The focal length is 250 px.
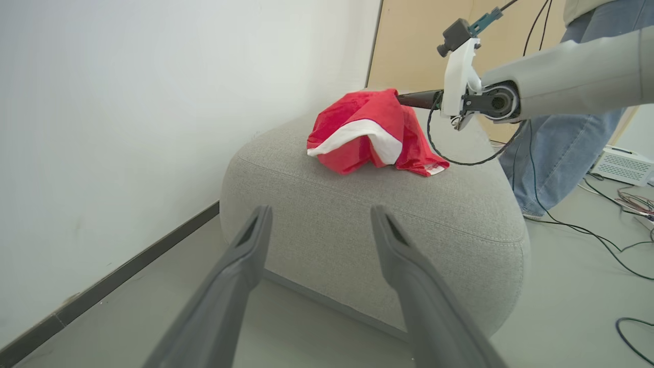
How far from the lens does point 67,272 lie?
1.547 ft

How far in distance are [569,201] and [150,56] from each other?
5.845 feet

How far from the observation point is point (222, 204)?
1.639 feet

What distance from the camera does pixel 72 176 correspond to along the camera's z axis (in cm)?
44.1

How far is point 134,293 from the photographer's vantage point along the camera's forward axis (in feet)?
1.855

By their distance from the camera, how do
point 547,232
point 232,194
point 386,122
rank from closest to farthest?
1. point 386,122
2. point 232,194
3. point 547,232

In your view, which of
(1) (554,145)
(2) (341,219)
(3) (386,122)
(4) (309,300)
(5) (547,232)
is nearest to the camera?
(3) (386,122)

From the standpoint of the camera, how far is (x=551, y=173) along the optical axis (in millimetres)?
850

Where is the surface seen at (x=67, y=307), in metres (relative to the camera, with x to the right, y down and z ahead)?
(-0.541, 0.236, 0.482)

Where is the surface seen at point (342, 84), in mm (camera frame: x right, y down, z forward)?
(91, -689, 1544)

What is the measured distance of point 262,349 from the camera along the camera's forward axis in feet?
1.653

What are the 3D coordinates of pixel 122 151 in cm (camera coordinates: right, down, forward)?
(-43.7, -9.1, 51.4)

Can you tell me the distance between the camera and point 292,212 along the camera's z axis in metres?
0.430

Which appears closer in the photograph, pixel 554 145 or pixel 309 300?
pixel 309 300

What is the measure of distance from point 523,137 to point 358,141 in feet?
3.104

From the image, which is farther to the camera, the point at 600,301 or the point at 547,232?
the point at 547,232

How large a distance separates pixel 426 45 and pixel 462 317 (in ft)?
6.071

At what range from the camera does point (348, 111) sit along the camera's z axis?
406 mm

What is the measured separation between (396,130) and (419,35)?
154.4 cm

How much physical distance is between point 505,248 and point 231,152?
2.545ft

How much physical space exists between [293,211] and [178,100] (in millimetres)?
436

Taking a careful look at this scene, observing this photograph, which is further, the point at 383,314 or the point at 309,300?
the point at 309,300

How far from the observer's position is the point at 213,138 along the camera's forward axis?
0.738 meters
